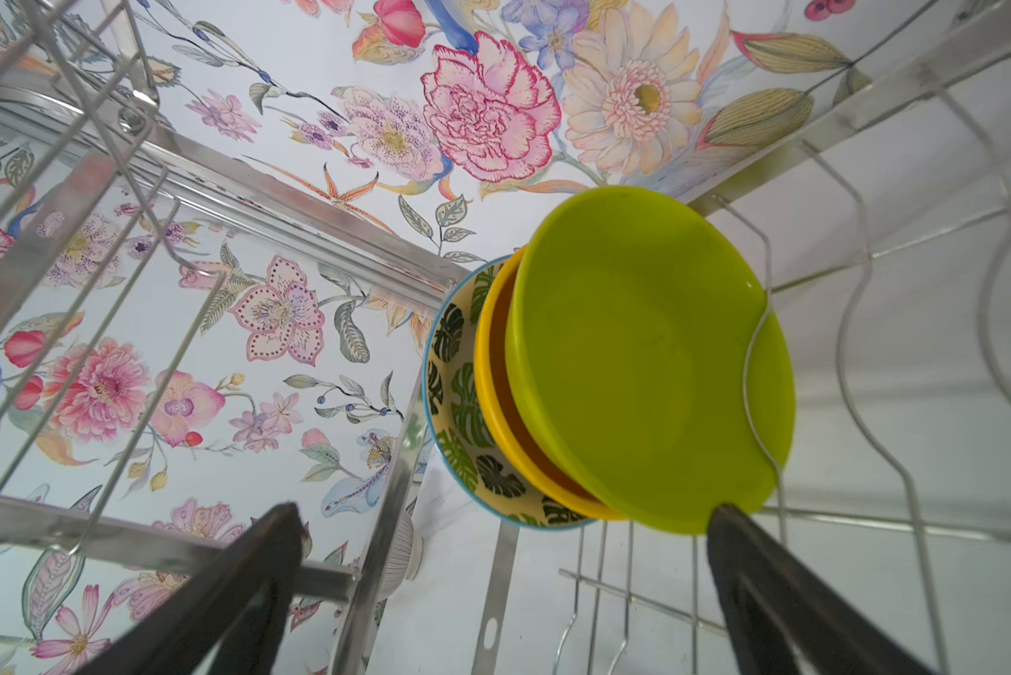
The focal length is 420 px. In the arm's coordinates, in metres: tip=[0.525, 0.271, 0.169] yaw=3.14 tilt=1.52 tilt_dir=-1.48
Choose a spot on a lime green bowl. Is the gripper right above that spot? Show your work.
Lime green bowl: at (640, 300)
Going straight down, the gripper lands at: (902, 661)
Offset right in the picture ≈ 0.028 m, after correcting for the viewing angle (in raw pixels, the point is left of the landing spot)
Offset up in the picture ≈ 0.091 m
Picture right, in the arm's axes = (cos(yaw), sin(yaw)) = (cos(3.14), sin(3.14)) = (-1.000, 0.002)
Picture up, in the arm's axes = (-sin(yaw), cos(yaw)) = (-0.002, -1.000)
Move = offset right × picture right + offset up × picture up = 0.028 × (-1.000, 0.002) + 0.091 × (-0.002, -1.000) = (-0.028, -0.091) m
New position = tip + move = (0.525, 0.271) + (-0.028, -0.091) = (0.497, 0.180) m
Distance to move = √((-0.028)² + (-0.091)²) = 0.095 m
Lined up (within 0.02 m)? 0.095 ≥ 0.02, so no
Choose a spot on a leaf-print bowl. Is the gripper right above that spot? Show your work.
Leaf-print bowl: at (482, 471)
Going straight down, the gripper lands at: (902, 661)
Offset right in the picture ≈ -0.057 m
Offset up in the picture ≈ 0.058 m
Picture right, in the arm's axes = (cos(yaw), sin(yaw)) = (cos(3.14), sin(3.14)) = (-1.000, 0.002)
Picture up, in the arm's axes = (-sin(yaw), cos(yaw)) = (-0.002, -1.000)
Move = offset right × picture right + offset up × picture up = -0.057 × (-1.000, 0.002) + 0.058 × (-0.002, -1.000) = (0.057, -0.058) m
New position = tip + move = (0.525, 0.271) + (0.057, -0.058) = (0.582, 0.213) m
Distance to move = √(0.057² + (-0.058)²) = 0.081 m
Lined up (within 0.02 m)? 0.081 ≥ 0.02, so no
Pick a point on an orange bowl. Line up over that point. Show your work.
Orange bowl: at (528, 458)
Going straight down, the gripper lands at: (902, 661)
Offset right in the picture ≈ -0.022 m
Offset up in the picture ≈ 0.042 m
Picture right, in the arm's axes = (cos(yaw), sin(yaw)) = (cos(3.14), sin(3.14)) = (-1.000, 0.002)
Picture up, in the arm's axes = (-sin(yaw), cos(yaw)) = (-0.002, -1.000)
Move = offset right × picture right + offset up × picture up = -0.022 × (-1.000, 0.002) + 0.042 × (-0.002, -1.000) = (0.022, -0.042) m
New position = tip + move = (0.525, 0.271) + (0.022, -0.042) = (0.547, 0.229) m
Distance to move = √(0.022² + (-0.042)²) = 0.047 m
Lined up before the move (within 0.02 m)? 0.047 ≥ 0.02, so no
